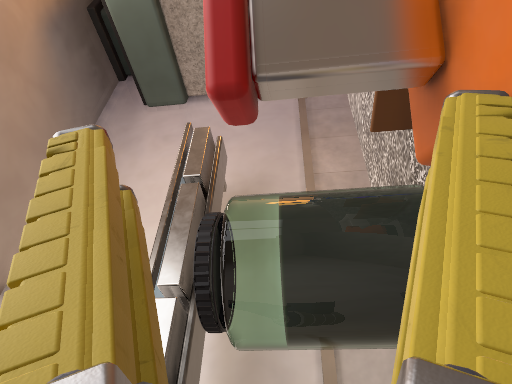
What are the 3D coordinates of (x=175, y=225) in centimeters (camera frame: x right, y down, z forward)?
(-37.1, 15.4, 165.6)

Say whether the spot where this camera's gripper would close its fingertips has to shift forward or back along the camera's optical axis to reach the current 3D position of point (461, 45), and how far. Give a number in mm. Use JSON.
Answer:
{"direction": "forward", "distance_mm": 32}

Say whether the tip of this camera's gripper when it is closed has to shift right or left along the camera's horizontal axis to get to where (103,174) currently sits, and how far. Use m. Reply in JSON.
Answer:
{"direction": "left", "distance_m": 0.053}

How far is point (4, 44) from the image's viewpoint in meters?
2.472

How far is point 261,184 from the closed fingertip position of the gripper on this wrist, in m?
2.549

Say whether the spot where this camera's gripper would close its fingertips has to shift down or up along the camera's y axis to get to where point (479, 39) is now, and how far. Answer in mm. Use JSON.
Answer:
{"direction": "up", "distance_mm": 54}

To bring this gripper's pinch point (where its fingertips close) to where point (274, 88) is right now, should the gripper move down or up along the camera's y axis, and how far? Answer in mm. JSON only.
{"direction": "up", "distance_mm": 47}

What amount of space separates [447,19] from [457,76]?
0.110ft

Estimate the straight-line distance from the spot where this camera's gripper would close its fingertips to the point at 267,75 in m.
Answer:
0.078

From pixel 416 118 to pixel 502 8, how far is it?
0.109 m

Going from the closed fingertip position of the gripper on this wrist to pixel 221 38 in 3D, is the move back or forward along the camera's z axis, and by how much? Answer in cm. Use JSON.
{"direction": "forward", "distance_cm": 5.1}

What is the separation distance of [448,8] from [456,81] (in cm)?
4.0

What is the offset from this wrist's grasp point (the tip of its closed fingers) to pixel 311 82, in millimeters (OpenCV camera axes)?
(26, -49, 64)

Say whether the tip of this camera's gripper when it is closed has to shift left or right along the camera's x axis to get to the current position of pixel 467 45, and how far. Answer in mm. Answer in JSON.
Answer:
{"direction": "right", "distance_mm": 95}

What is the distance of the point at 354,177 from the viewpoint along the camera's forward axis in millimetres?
2536

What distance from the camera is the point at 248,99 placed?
0.681 feet

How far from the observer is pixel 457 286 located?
0.217ft

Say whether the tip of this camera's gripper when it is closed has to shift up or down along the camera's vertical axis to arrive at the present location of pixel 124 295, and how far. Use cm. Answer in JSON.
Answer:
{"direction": "down", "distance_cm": 4.0}

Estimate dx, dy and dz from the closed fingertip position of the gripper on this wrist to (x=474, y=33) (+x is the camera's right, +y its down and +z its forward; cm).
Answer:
(9.4, -5.8, 1.9)

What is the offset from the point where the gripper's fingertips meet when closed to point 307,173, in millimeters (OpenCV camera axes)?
(365, -118, 2440)
